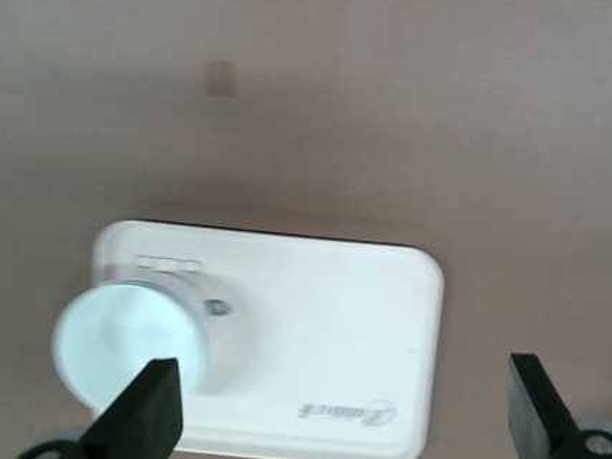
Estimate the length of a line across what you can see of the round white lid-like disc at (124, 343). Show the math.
True size ≈ 12.4 cm
Opposite edges: (55, 355), (201, 330)
Size in the image = √((201 - 55)² + (355 - 330)²) = 148 px
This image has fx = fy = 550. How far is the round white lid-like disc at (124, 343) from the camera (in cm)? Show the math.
Distance = focal length · true size / size in the image = 550 · 12.4 / 148 = 46.1 cm
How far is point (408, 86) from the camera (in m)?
0.469
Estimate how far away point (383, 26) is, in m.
0.461
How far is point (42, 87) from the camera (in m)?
0.475
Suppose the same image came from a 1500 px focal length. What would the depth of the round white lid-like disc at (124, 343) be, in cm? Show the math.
Distance = focal length · true size / size in the image = 1500 · 12.4 / 148 = 125.7 cm
